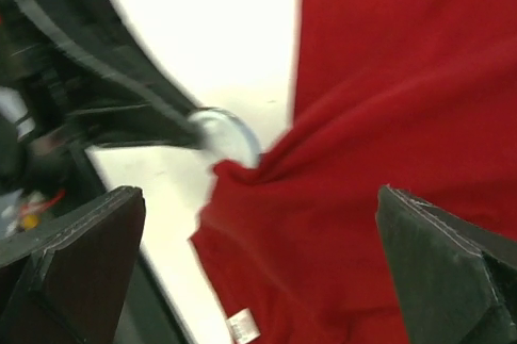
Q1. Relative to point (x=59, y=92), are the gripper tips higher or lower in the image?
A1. lower

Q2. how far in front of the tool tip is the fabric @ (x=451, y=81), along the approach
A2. about 178 millimeters

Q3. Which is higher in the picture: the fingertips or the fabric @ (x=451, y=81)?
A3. the fabric @ (x=451, y=81)

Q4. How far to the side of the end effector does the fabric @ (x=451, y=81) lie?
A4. right by 164 millimeters

